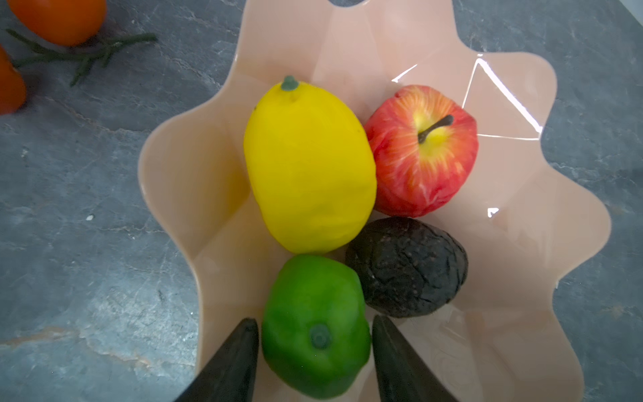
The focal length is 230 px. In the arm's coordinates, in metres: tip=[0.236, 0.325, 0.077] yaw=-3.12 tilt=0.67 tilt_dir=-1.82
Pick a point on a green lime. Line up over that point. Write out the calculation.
Green lime: pixel (315, 335)
Where the gripper would land: (311, 327)
Error right in the picture ~ -0.002 m
Error up in the picture ~ 0.004 m
Picture right, in the arm's axes = (cos(yaw), sin(yaw)) = (cos(-3.12), sin(-3.12)) = (-1.000, -0.022)
Picture up, in the arm's axes = (-sin(yaw), cos(yaw)) = (0.022, -1.000)
Move = error right * picture right + error up * picture up = -0.002 * (-1.000, -0.022) + 0.004 * (0.022, -1.000) = (0.002, -0.004) m
New position = tip + move = (0.236, 0.325) + (0.002, -0.004) = (0.238, 0.321) m
Length of the move = sqrt(0.002**2 + (-0.004)**2) = 0.004 m
Already lined up (within 0.02 m)? 0.004 < 0.02, so yes
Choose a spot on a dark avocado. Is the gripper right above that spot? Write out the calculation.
Dark avocado: pixel (409, 263)
Where the gripper would land: (311, 327)
Error right in the picture ~ 0.055 m
Error up in the picture ~ 0.023 m
Picture right, in the arm's axes = (cos(yaw), sin(yaw)) = (cos(-3.12), sin(-3.12)) = (-1.000, -0.022)
Picture up, in the arm's axes = (-sin(yaw), cos(yaw)) = (0.022, -1.000)
Move = error right * picture right + error up * picture up = 0.055 * (-1.000, -0.022) + 0.023 * (0.022, -1.000) = (-0.054, -0.024) m
New position = tip + move = (0.236, 0.325) + (-0.054, -0.024) = (0.182, 0.301) m
Length of the move = sqrt((-0.054)**2 + (-0.024)**2) = 0.059 m
Lined up (within 0.02 m)? 0.059 >= 0.02, so no
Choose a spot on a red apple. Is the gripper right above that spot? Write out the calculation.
Red apple: pixel (420, 130)
Where the gripper would land: (311, 327)
Error right in the picture ~ 0.056 m
Error up in the picture ~ 0.085 m
Picture right, in the arm's axes = (cos(yaw), sin(yaw)) = (cos(-3.12), sin(-3.12)) = (-1.000, -0.022)
Picture up, in the arm's axes = (-sin(yaw), cos(yaw)) = (0.022, -1.000)
Move = error right * picture right + error up * picture up = 0.056 * (-1.000, -0.022) + 0.085 * (0.022, -1.000) = (-0.054, -0.086) m
New position = tip + move = (0.236, 0.325) + (-0.054, -0.086) = (0.182, 0.239) m
Length of the move = sqrt((-0.054)**2 + (-0.086)**2) = 0.102 m
Lined up (within 0.02 m)? 0.102 >= 0.02, so no
